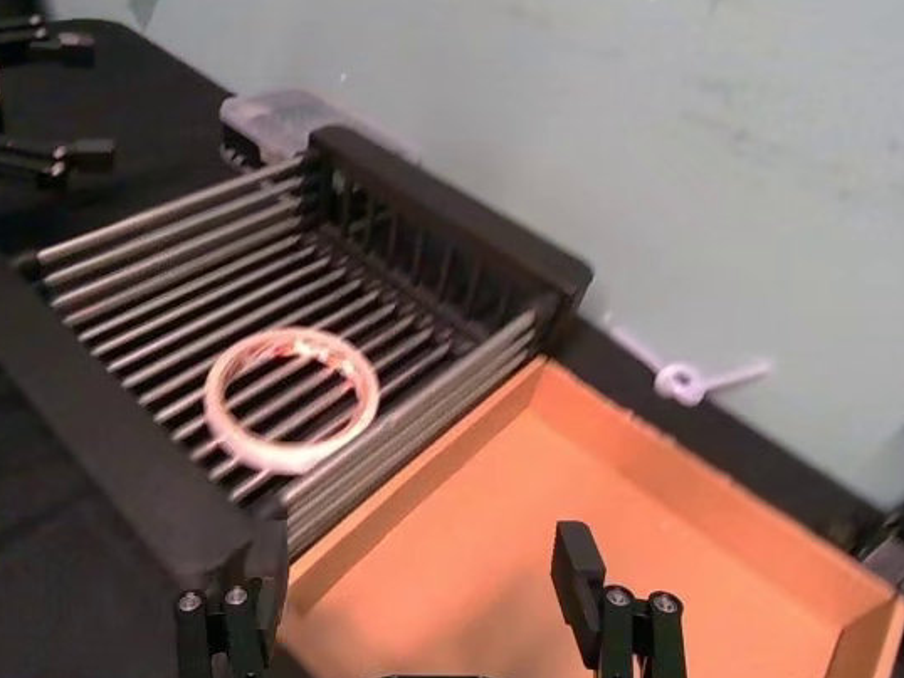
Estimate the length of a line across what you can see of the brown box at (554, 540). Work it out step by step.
Real size ≈ 24.6 cm
Opposite edges: (353, 514), (888, 584)
Apparent size = √((888 − 353)² + (584 − 514)²) = 540 px
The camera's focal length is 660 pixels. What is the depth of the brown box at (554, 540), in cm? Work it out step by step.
Distance from the camera = focal length × real size ÷ apparent size = 660 × 24.6 ÷ 540 = 30.1 cm
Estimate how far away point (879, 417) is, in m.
0.35
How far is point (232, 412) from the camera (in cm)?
36.4
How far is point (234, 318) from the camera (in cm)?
42.1
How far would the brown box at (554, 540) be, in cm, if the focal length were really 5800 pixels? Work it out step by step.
Distance from the camera = focal length × real size ÷ apparent size = 5800 × 24.6 ÷ 540 = 264.2 cm
